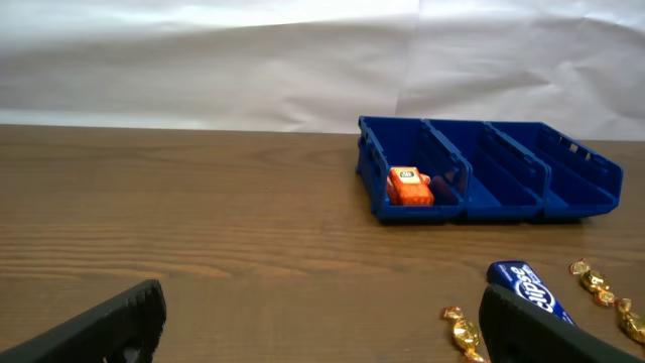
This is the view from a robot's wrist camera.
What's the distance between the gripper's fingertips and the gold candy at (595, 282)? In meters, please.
about 0.364 meters
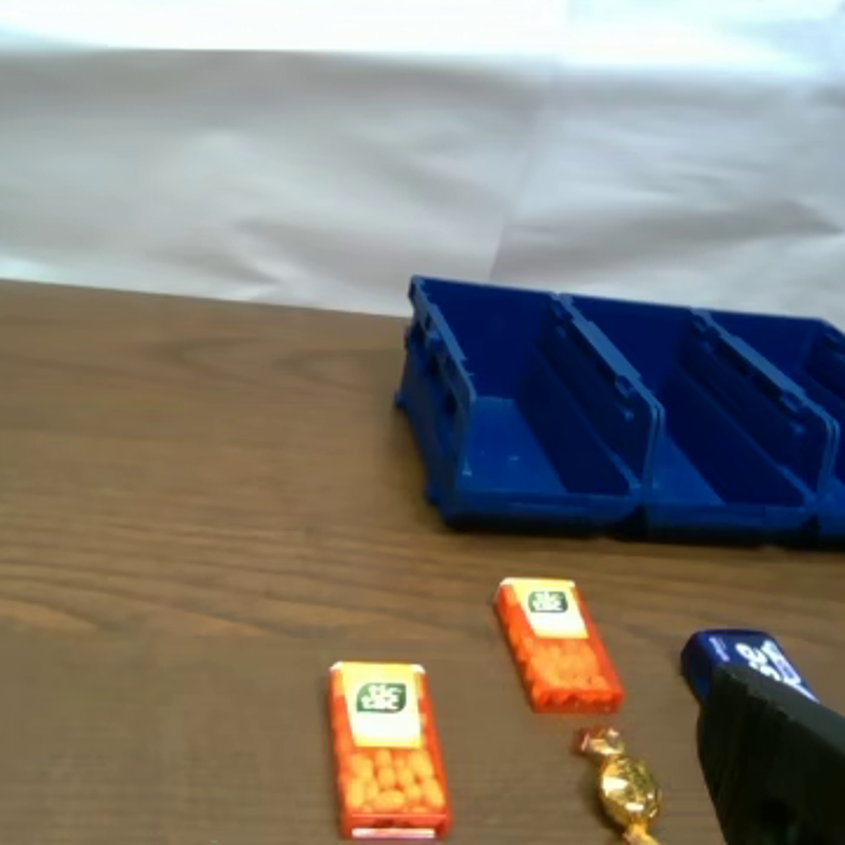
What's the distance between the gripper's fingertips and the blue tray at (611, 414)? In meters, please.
about 0.348 meters
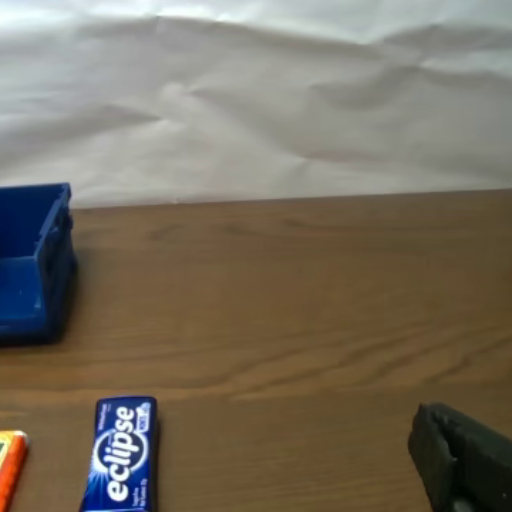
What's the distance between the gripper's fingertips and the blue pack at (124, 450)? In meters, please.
about 0.186 meters
